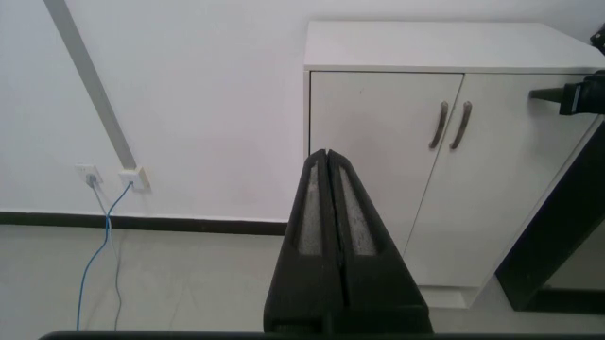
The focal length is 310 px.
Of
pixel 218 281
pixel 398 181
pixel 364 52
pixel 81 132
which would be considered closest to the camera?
pixel 364 52

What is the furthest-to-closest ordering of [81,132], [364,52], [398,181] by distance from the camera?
[81,132], [398,181], [364,52]

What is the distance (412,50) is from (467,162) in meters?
0.269

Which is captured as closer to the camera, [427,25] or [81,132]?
[427,25]

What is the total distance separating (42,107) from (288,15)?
83.4cm

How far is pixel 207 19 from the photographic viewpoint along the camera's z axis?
781 millimetres

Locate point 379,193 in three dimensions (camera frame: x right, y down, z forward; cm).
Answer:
(18.6, 4.5, 73.5)

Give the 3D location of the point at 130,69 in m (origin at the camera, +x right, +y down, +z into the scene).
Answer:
(-0.484, -0.298, 0.875)

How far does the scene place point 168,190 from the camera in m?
1.182

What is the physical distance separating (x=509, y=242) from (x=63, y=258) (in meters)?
1.590

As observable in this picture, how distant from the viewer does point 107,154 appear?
3.534 ft

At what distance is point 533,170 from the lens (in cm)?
66.6

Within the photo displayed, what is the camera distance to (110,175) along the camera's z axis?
1146mm

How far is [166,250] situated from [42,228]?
0.604 metres

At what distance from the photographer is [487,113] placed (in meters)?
0.586

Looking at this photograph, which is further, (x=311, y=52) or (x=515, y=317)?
(x=515, y=317)

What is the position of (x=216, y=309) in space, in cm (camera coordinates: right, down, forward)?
(-30.1, 47.9, 109.1)

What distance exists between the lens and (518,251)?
1013 millimetres

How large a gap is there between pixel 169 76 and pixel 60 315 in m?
0.933

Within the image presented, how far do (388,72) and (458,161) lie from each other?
0.271 metres

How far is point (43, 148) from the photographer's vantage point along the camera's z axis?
1079mm

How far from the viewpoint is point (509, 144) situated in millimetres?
627
